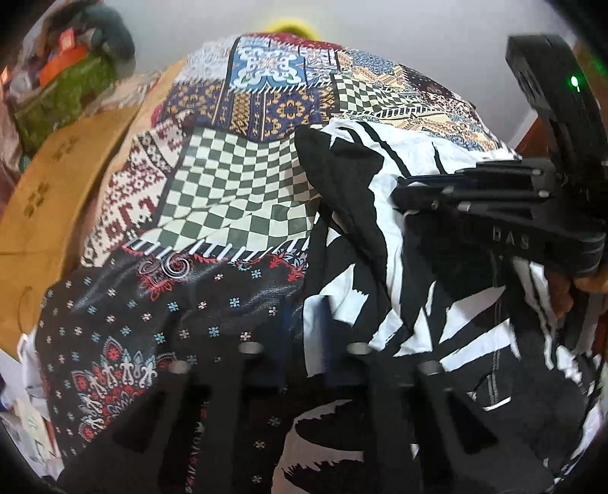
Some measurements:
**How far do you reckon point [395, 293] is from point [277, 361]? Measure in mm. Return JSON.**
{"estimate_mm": 71}

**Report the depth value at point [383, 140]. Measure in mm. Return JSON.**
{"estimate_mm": 193}

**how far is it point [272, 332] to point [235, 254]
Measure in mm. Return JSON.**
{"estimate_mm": 61}

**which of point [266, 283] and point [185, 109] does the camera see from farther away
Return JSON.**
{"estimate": "point [185, 109]"}

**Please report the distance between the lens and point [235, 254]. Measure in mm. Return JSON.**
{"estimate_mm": 155}

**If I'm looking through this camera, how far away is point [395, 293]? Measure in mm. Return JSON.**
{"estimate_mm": 117}

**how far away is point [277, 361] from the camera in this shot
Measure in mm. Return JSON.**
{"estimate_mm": 80}

